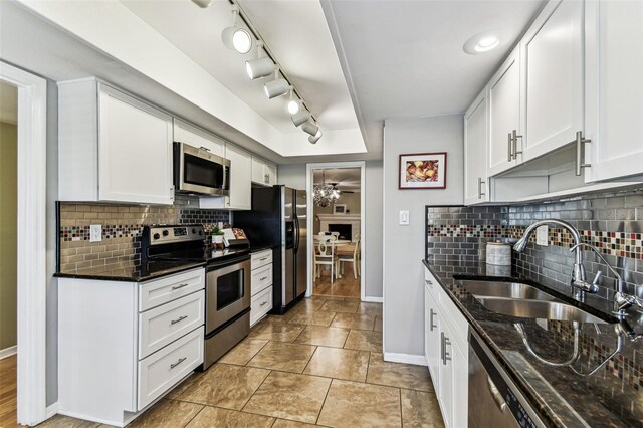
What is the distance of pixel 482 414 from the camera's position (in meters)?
0.98

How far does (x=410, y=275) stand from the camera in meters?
2.49

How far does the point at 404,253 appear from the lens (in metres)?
2.50

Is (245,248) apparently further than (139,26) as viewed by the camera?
Yes

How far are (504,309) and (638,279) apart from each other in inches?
24.1

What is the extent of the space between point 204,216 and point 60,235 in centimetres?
152

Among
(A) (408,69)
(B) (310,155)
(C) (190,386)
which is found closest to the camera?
(A) (408,69)

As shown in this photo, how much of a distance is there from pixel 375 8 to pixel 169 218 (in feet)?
7.99

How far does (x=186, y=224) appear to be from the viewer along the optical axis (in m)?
2.99

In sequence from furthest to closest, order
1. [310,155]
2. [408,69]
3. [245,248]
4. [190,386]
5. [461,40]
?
[310,155] → [245,248] → [190,386] → [408,69] → [461,40]

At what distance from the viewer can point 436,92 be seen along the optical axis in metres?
2.00

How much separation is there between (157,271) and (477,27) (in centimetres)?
219

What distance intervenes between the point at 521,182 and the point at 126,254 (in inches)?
111

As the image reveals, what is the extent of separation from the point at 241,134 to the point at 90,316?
192 centimetres

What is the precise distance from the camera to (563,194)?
120cm

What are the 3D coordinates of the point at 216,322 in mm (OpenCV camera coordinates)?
(-873, 898, 2488)

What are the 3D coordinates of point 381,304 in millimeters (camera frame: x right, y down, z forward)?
(838, 1274, 4195)

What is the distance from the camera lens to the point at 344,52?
1524mm

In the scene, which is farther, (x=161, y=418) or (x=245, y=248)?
(x=245, y=248)

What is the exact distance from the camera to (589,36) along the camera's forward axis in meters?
0.91

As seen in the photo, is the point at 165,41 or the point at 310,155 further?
the point at 310,155

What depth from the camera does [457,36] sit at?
1.39 meters

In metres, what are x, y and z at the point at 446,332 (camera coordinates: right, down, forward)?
(0.64, 0.61, 1.54)
